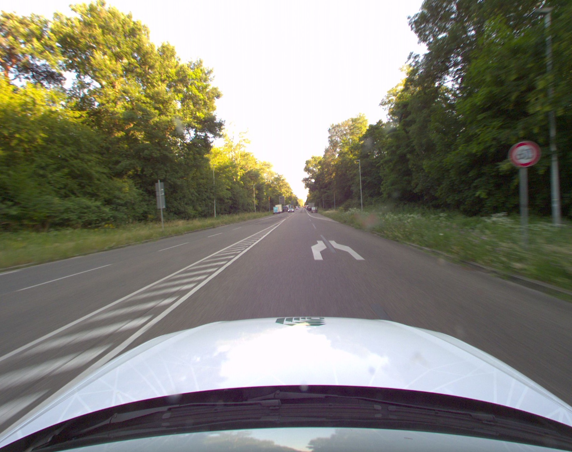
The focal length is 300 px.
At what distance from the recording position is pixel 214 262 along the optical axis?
9009mm

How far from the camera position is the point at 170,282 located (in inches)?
266

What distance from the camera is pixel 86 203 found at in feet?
69.5

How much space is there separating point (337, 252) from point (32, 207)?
18.9m

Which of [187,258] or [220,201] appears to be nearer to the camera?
[187,258]

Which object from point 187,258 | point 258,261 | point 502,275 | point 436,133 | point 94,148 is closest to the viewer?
point 502,275

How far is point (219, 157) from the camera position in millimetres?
49777

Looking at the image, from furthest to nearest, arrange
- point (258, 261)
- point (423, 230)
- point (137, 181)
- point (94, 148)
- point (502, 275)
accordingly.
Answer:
point (137, 181)
point (94, 148)
point (423, 230)
point (258, 261)
point (502, 275)

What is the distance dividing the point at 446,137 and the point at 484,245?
484 inches

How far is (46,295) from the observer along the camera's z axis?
6447mm

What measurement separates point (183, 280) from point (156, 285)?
55cm

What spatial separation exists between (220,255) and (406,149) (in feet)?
74.4

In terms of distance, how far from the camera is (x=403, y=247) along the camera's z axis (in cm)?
1145

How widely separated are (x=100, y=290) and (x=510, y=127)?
52.9ft

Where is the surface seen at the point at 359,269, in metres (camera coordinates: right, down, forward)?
(1.89, 1.08, 7.59)

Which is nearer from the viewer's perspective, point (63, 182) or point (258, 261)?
point (258, 261)

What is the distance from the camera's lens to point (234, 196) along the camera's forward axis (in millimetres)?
55454

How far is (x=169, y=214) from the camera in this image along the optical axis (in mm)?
34081

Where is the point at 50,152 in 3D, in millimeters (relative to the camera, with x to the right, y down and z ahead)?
(-17138, -5361, 21989)

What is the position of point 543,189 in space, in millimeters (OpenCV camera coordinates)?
(11804, -1656, 13117)

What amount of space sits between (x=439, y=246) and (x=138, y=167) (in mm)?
26960

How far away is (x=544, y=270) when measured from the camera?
577 cm

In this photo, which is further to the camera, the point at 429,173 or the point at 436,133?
the point at 429,173
